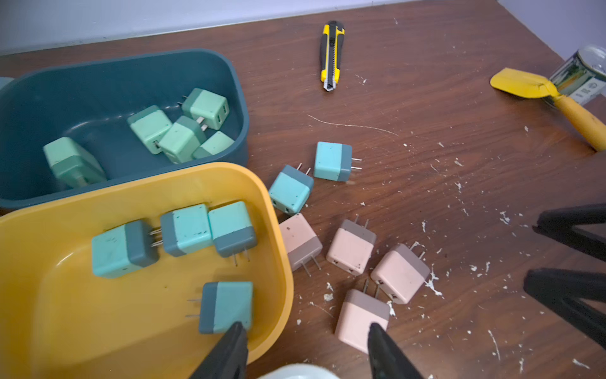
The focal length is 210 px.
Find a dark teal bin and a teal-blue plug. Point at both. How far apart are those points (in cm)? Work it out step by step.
Dark teal bin: pixel (79, 101), depth ≈ 26.7 cm
Teal-blue plug: pixel (291, 188), depth ≈ 24.5 cm
Difference in the image plane ≈ 28.8 cm
Depth difference = 26.7 − 24.5 = 2.2 cm
Total distance = √(difference in the image plane² + depth difference²) = √(28.8² + 2.2²) = 28.9 cm
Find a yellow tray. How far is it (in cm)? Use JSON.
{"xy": [83, 325], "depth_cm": 19.8}
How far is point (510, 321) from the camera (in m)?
0.23
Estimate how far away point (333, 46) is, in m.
0.37
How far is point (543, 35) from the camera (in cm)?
49.3
